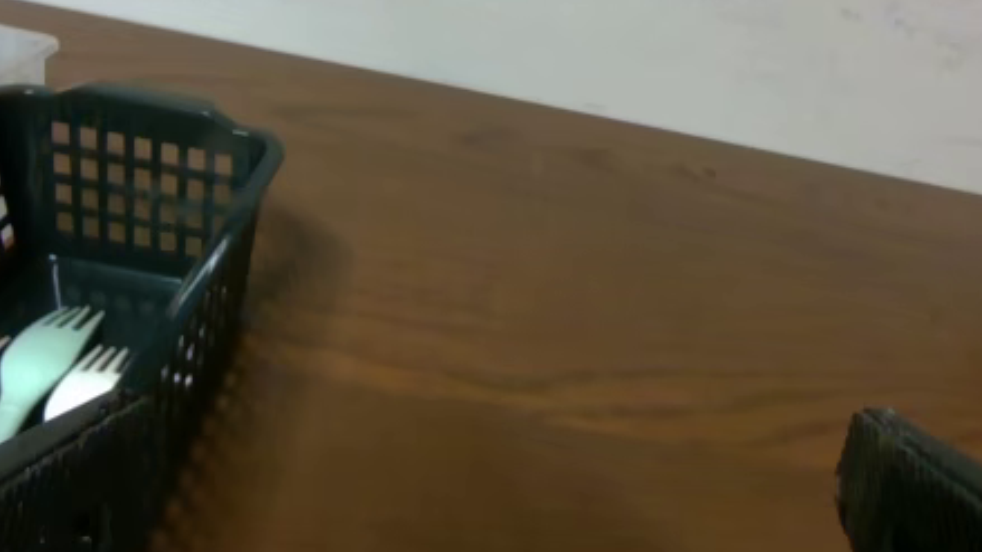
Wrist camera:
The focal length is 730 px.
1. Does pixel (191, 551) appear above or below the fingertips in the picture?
Pixel (191, 551) appears below the fingertips in the picture.
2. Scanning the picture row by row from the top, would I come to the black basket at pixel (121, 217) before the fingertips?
Yes.
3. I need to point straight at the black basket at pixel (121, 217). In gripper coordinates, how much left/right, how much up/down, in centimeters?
Shift 17.4 cm to the left and 7.9 cm down.
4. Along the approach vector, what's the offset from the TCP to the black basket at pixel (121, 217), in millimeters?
Approximately 226 mm.
